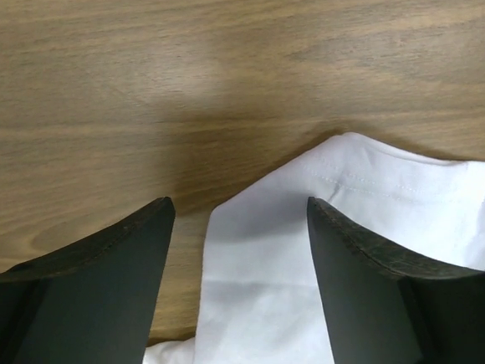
Query: Is 50 millimetres more than the distance from the fingertips to the white cloth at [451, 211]? Write 1 for yes and 0 for no.
Result: 0
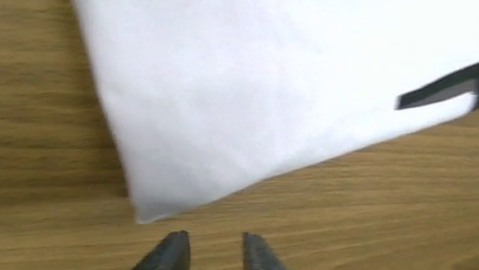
Query: Is 110 millimetres more than the distance from the fingertips to the white cloth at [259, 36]? Write 1 for yes and 0 for no.
Result: 1
